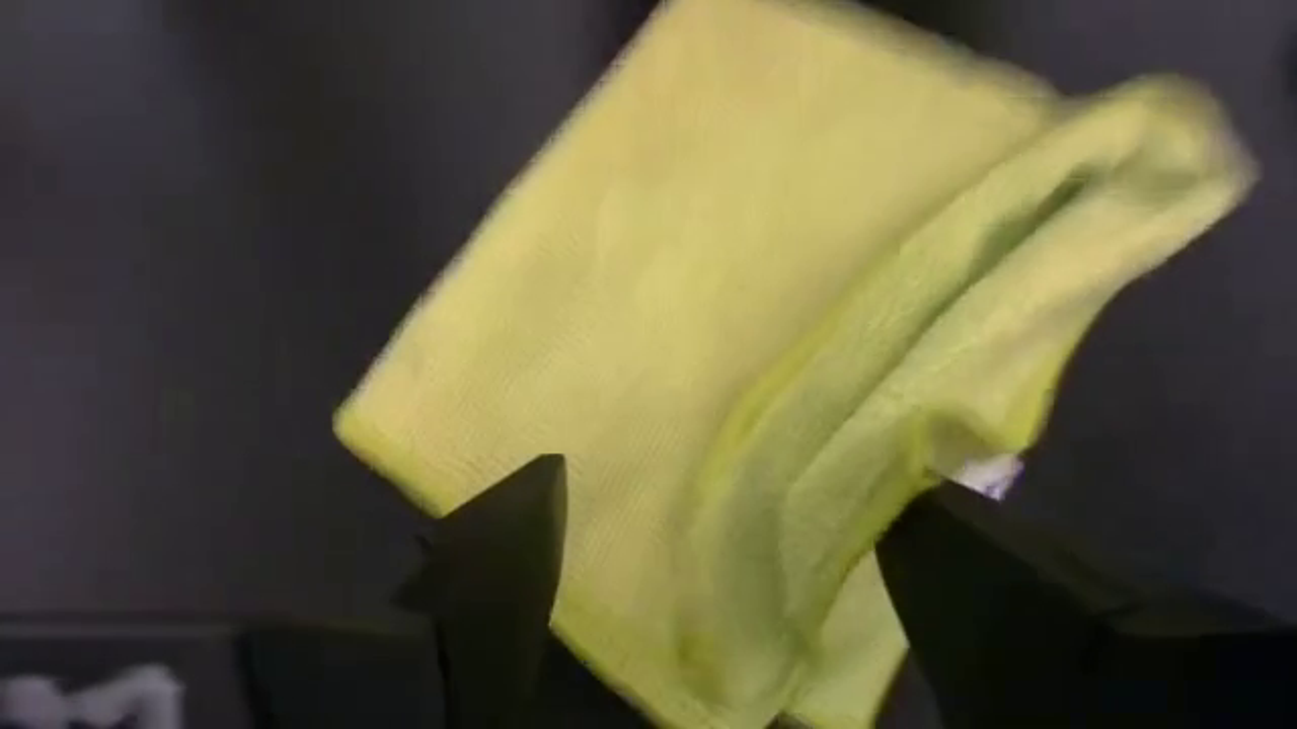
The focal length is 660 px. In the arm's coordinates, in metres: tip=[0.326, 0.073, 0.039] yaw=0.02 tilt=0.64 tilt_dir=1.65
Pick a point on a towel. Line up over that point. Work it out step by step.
Towel: pixel (758, 310)
Spot straight below the gripper: (708, 495)
Gap right in the image ≈ 0.012 m
Gap up in the image ≈ 0.043 m
Image right, in the arm's axes = (cos(yaw), sin(yaw)) = (cos(0.02), sin(0.02)) = (1.000, 0.020)
Image up, in the arm's axes = (-sin(yaw), cos(yaw)) = (-0.020, 1.000)
Move = gap right × image right + gap up × image up = 0.012 × (1.000, 0.020) + 0.043 × (-0.020, 1.000) = (0.011, 0.043) m
Goal = tip + move = (0.326, 0.073) + (0.011, 0.043) = (0.337, 0.116) m
Distance to move = √(0.011² + 0.043²) = 0.044 m
Lined up before the move (within 0.02 m)? 0.044 ≥ 0.02, so no
